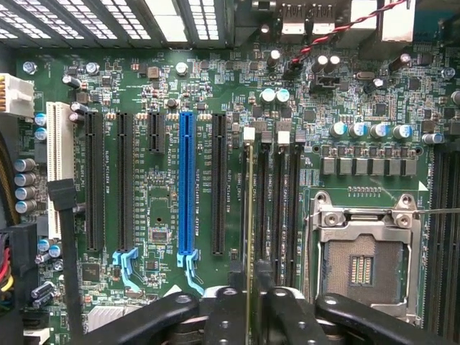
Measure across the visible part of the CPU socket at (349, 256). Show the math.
Actual size ≈ 7.7 cm
Opposite edges: (305, 255), (418, 258)
Size in the image = sqrt((418 - 305)^2 + (258 - 255)^2) = 113 px
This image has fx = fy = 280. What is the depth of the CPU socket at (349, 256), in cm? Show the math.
Distance from the camera = focal length * actual size / size in the image = 280 * 7.7 / 113 = 19.1 cm
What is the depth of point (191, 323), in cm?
9.1
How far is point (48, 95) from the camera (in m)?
0.19
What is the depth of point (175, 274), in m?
0.19
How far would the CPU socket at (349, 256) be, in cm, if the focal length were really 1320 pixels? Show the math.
Distance from the camera = focal length * actual size / size in the image = 1320 * 7.7 / 113 = 89.9 cm
